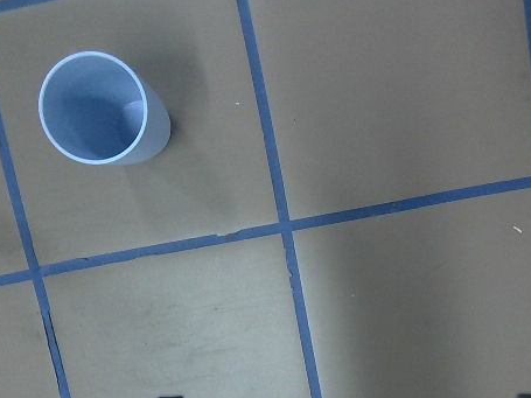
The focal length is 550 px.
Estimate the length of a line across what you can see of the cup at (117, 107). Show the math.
Real size ≈ 9.0 cm
Opposite edges: (39, 107), (163, 107)
Size in pixels = 163 − 39 = 124 px
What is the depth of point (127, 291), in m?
0.513
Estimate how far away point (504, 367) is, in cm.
51.0
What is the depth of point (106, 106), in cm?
47.4
